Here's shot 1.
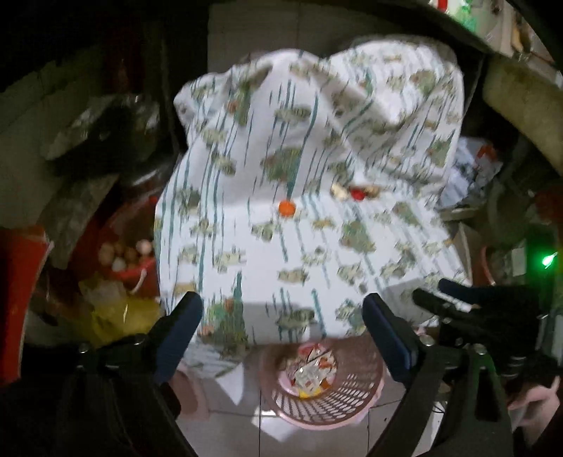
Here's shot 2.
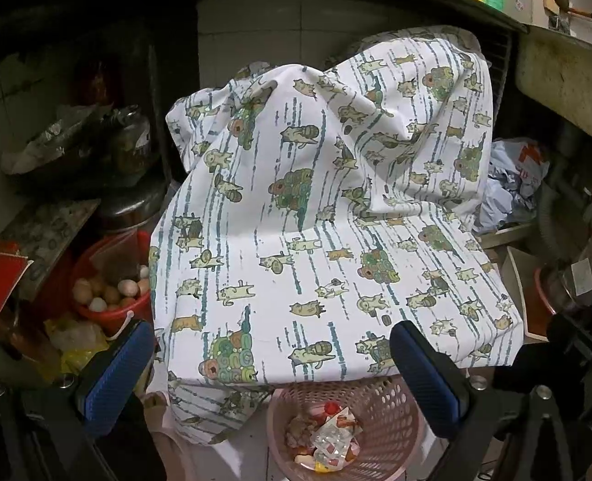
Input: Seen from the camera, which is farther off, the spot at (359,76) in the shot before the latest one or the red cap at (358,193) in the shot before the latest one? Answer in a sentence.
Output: Comparing how far the spot at (359,76) in the shot before the latest one and the red cap at (358,193) in the shot before the latest one are from the camera, the farther is the red cap at (358,193) in the shot before the latest one.
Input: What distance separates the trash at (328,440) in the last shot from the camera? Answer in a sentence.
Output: The trash at (328,440) in the last shot lies at roughly 47.0 centimetres from the camera.
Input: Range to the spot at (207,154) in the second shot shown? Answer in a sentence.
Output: The camera sees the spot at (207,154) in the second shot shown at a depth of 38.1 centimetres.
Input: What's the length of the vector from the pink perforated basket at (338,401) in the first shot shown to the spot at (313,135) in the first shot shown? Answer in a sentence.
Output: Taking depth into account, the pink perforated basket at (338,401) in the first shot shown and the spot at (313,135) in the first shot shown are 53.7 centimetres apart.
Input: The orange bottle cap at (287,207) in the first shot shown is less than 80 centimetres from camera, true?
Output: yep
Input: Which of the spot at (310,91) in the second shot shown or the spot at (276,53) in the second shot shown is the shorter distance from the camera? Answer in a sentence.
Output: Comparing the spot at (310,91) in the second shot shown and the spot at (276,53) in the second shot shown, the smaller distance from the camera belongs to the spot at (310,91) in the second shot shown.
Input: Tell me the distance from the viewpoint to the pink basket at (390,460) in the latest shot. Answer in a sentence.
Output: The pink basket at (390,460) in the latest shot appears at a camera distance of 33.3 centimetres.
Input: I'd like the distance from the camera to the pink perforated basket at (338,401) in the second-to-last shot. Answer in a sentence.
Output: The pink perforated basket at (338,401) in the second-to-last shot is at a depth of 36.7 centimetres.
